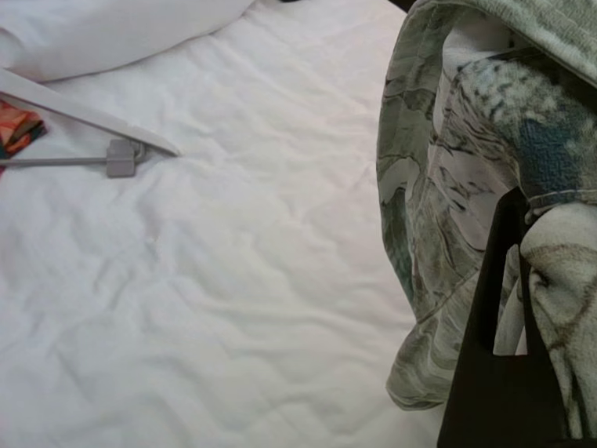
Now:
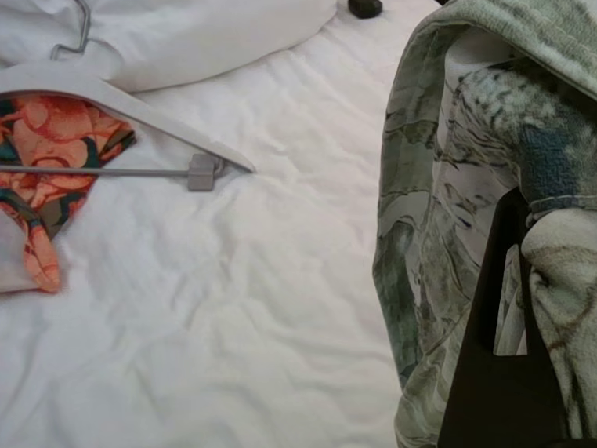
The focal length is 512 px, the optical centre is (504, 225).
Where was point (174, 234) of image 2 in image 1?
[95, 220]
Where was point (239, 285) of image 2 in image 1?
[167, 265]
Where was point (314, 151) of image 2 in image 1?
[240, 130]
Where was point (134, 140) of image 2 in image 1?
[44, 131]
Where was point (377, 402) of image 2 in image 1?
[316, 363]
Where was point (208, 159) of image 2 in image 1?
[127, 145]
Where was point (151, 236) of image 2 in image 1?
[70, 224]
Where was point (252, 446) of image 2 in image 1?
[189, 416]
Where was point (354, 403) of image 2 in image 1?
[292, 366]
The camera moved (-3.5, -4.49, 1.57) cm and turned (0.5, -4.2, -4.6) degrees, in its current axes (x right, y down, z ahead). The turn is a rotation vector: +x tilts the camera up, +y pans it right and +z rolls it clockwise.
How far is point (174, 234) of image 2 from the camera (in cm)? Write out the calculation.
Same point in image 1: (95, 220)
Lens distortion: too large to triangulate
Estimated depth ~ 57.5 cm
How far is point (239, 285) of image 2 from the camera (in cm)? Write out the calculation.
Same point in image 1: (167, 265)
Lens distortion: small
Corrected for the turn = (167, 265) rotated by (-0.5, 4.2, 4.6) degrees = (216, 243)
Shift in y = 243 - 285 = -42 px
Pixels from centre = 243 - 225 = 18 px
Depth = (focal length * move down - pixels from centre * move ahead) / shift = (512 * (-4.49) - 18 * 1.57) / (-42) = (-2298.88 - 28.26) / (-42) = -2327.14 / (-42) = 55.4 cm
